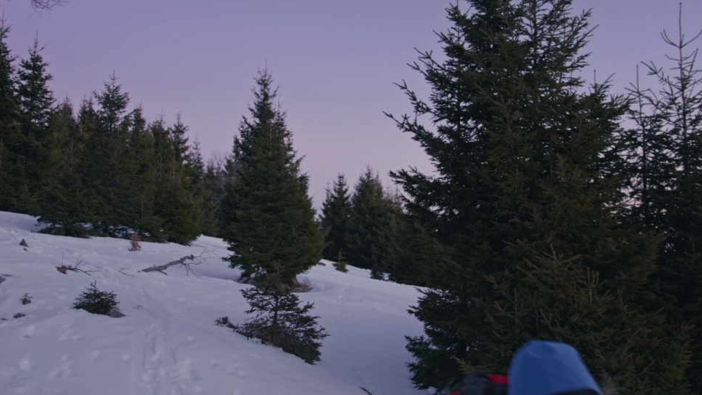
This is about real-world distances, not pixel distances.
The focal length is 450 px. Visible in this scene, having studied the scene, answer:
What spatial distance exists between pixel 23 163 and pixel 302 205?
1935cm

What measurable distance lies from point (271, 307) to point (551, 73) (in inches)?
262

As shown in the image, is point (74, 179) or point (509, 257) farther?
point (74, 179)

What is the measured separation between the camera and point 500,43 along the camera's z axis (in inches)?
292

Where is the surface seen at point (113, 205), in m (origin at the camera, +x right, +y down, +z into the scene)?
(-11.78, 0.36, 22.43)

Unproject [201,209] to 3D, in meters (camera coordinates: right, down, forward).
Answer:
(-12.40, 0.97, 37.58)

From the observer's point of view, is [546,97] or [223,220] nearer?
[546,97]

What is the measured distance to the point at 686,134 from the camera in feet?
27.1

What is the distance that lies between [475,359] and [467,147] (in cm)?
362

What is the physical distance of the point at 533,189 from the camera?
287 inches

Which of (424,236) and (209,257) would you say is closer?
(424,236)

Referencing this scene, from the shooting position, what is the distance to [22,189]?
24.6 m

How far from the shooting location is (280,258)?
1405cm

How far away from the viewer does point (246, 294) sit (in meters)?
8.93

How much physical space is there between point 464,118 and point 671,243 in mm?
4171

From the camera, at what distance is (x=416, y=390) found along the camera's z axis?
8.73m

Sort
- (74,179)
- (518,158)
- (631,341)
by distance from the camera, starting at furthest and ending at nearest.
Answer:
(74,179) → (518,158) → (631,341)

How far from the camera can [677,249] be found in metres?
7.67

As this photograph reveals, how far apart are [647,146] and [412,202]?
4.54 m

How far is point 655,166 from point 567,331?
4.44m

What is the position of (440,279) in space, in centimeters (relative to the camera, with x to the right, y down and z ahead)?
(159, 144, 807)

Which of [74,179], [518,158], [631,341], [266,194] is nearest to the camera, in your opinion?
[631,341]

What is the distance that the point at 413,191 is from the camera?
857 centimetres
